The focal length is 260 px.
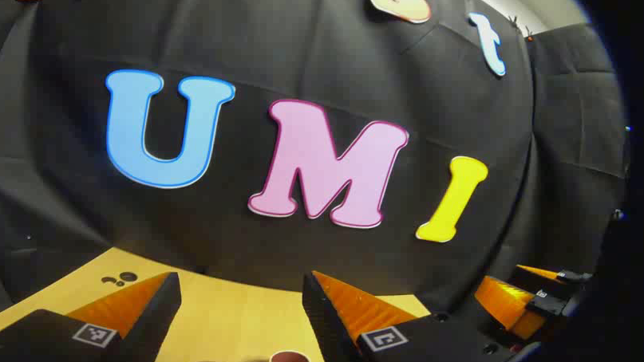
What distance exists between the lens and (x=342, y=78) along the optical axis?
55.6 centimetres

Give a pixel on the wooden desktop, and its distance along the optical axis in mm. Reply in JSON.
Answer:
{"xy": [224, 332], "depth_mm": 477}

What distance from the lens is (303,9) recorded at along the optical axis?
1.595 feet

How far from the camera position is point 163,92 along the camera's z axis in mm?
470

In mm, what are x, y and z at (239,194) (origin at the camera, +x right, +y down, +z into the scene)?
(-201, 38, 600)

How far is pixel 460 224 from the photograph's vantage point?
71.0 cm

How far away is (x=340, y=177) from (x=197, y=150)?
0.351 m

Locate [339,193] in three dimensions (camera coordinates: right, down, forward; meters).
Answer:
(0.046, 0.035, 0.645)

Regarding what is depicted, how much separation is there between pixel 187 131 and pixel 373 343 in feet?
1.903

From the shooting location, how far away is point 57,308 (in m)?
0.259

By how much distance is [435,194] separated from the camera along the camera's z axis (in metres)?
0.670

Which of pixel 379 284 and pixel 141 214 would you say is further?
pixel 379 284

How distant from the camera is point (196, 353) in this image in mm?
375

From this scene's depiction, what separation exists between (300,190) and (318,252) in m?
0.222

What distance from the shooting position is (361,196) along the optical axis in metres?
0.652

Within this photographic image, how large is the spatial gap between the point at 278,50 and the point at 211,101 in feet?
0.673

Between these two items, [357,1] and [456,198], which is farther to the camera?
[456,198]
